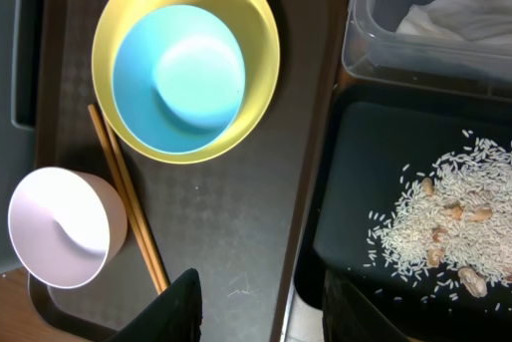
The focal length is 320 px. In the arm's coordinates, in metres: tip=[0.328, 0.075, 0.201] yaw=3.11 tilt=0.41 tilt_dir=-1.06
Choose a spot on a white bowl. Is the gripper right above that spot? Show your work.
White bowl: pixel (67, 212)
Going straight down, the gripper lands at: (308, 199)
Error right in the image ≈ -0.267 m
Error up in the image ≈ -0.025 m
Image right, in the arm's axes = (cos(yaw), sin(yaw)) = (cos(3.11), sin(3.11)) = (-1.000, 0.032)
Image up, in the arm's axes = (-sin(yaw), cos(yaw)) = (-0.032, -1.000)
Move = error right × image right + error up × image up = -0.267 × (-1.000, 0.032) + (-0.025) × (-0.032, -1.000) = (0.268, 0.016) m
Target = tip + move = (0.328, 0.075) + (0.268, 0.016) = (0.596, 0.091) m
Length of the move = √(0.268² + 0.016²) = 0.268 m
Lined up (within 0.02 m)? 0.268 ≥ 0.02, so no
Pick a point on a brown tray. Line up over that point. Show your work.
Brown tray: pixel (217, 203)
Going straight down, the gripper lands at: (308, 199)
Error right in the image ≈ -0.089 m
Error up in the image ≈ -0.009 m
Image right, in the arm's axes = (cos(yaw), sin(yaw)) = (cos(3.11), sin(3.11)) = (-1.000, 0.032)
Image up, in the arm's axes = (-sin(yaw), cos(yaw)) = (-0.032, -1.000)
Move = error right × image right + error up × image up = -0.089 × (-1.000, 0.032) + (-0.009) × (-0.032, -1.000) = (0.089, 0.006) m
Target = tip + move = (0.328, 0.075) + (0.089, 0.006) = (0.417, 0.081) m
Length of the move = √(0.089² + 0.006²) = 0.089 m
Lined up to begin with (within 0.02 m)? 0.089 ≥ 0.02, so no
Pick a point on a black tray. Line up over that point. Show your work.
Black tray: pixel (396, 125)
Going straight down, the gripper lands at: (308, 199)
Error right in the image ≈ 0.073 m
Error up in the image ≈ 0.066 m
Image right, in the arm's axes = (cos(yaw), sin(yaw)) = (cos(3.11), sin(3.11)) = (-1.000, 0.032)
Image up, in the arm's axes = (-sin(yaw), cos(yaw)) = (-0.032, -1.000)
Move = error right × image right + error up × image up = 0.073 × (-1.000, 0.032) + 0.066 × (-0.032, -1.000) = (-0.075, -0.064) m
Target = tip + move = (0.328, 0.075) + (-0.075, -0.064) = (0.253, 0.011) m
Length of the move = √((-0.075)² + (-0.064)²) = 0.099 m
Lined up to begin with (within 0.02 m)? 0.099 ≥ 0.02, so no
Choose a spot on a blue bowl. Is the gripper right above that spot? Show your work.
Blue bowl: pixel (179, 69)
Going straight down, the gripper lands at: (308, 199)
Error right in the image ≈ -0.124 m
Error up in the image ≈ 0.121 m
Image right, in the arm's axes = (cos(yaw), sin(yaw)) = (cos(3.11), sin(3.11)) = (-1.000, 0.032)
Image up, in the arm's axes = (-sin(yaw), cos(yaw)) = (-0.032, -1.000)
Move = error right × image right + error up × image up = -0.124 × (-1.000, 0.032) + 0.121 × (-0.032, -1.000) = (0.120, -0.125) m
Target = tip + move = (0.328, 0.075) + (0.120, -0.125) = (0.448, -0.050) m
Length of the move = √(0.120² + (-0.125)²) = 0.173 m
Lined up (within 0.02 m)? 0.173 ≥ 0.02, so no
